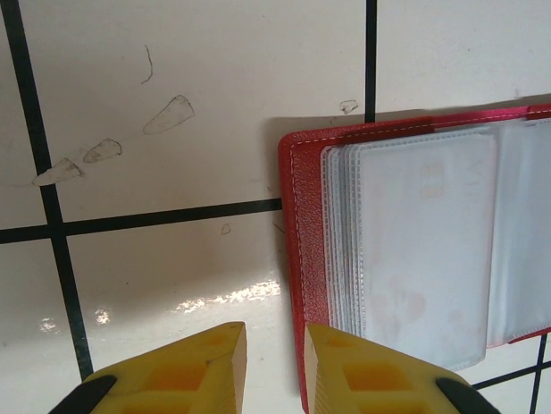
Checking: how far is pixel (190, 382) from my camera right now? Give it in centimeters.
Pixel (190, 382) sits about 7.1 cm away.
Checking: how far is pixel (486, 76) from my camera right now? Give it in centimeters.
Pixel (486, 76) sits about 13.1 cm away.
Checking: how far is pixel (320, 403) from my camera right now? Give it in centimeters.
Pixel (320, 403) sits about 6.6 cm away.
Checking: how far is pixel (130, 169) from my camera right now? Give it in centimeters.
Pixel (130, 169) sits about 10.1 cm away.
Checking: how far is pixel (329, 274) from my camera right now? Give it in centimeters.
Pixel (329, 274) sits about 12.0 cm away.
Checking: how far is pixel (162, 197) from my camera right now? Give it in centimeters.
Pixel (162, 197) sits about 10.5 cm away.
